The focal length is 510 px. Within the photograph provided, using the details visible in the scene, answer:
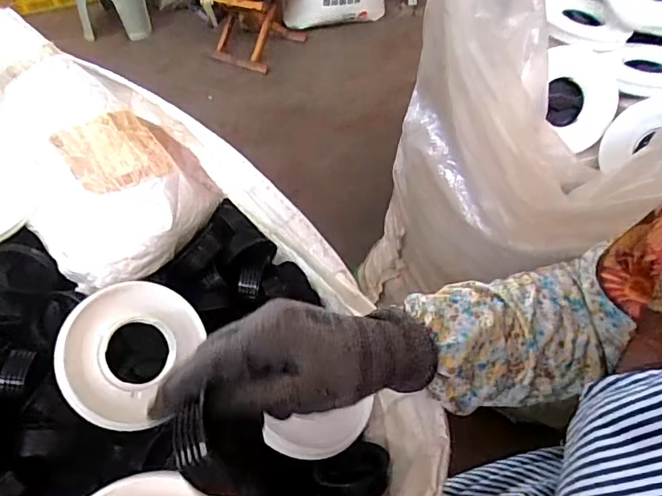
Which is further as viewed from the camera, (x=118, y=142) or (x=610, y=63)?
(x=610, y=63)

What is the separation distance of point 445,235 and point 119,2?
2.067 meters

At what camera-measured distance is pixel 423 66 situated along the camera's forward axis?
767 mm

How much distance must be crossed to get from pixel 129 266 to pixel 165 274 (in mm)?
40

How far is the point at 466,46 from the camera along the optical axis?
45.9 cm

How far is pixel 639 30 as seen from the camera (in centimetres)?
68.4

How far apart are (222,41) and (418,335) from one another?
6.270 ft

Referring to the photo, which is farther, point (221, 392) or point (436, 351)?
point (436, 351)

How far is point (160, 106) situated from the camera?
0.504 meters

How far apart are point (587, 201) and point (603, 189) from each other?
0.069 ft

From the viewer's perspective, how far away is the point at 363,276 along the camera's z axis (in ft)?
3.382

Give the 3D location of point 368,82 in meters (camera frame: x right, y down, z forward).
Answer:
(0.115, -0.515, 1.583)

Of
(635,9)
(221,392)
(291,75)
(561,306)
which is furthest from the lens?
(291,75)

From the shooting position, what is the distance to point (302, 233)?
466mm

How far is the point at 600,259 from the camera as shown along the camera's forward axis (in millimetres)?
377

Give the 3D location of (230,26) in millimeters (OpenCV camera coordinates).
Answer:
(-385, -849, 1938)

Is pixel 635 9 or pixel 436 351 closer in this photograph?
pixel 436 351

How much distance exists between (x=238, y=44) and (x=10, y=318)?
1.743 m

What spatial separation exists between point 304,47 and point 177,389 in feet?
6.218

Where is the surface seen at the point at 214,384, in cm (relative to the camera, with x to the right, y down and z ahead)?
(-6.8, 7.9, 29.2)

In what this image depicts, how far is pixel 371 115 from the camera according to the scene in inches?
64.09

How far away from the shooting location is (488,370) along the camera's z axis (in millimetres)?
356

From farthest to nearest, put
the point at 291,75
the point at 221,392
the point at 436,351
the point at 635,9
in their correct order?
the point at 291,75, the point at 635,9, the point at 436,351, the point at 221,392
